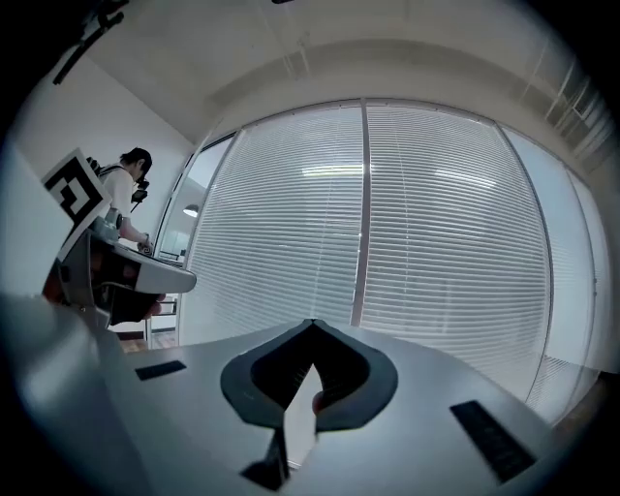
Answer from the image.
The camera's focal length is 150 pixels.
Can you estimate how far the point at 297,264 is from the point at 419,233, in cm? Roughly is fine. 47 cm
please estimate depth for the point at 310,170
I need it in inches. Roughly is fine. 27 in
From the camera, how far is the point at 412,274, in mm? 431 mm
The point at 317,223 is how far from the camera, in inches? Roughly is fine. 23 in
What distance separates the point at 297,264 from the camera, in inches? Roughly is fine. 22 in
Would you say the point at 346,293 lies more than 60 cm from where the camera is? no
